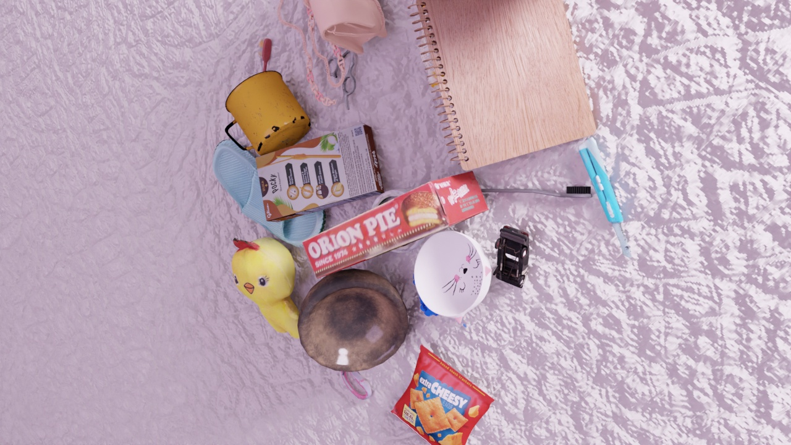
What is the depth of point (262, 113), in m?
0.83
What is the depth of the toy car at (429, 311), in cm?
82.7
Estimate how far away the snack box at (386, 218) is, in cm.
76.1
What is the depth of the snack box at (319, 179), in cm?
85.0
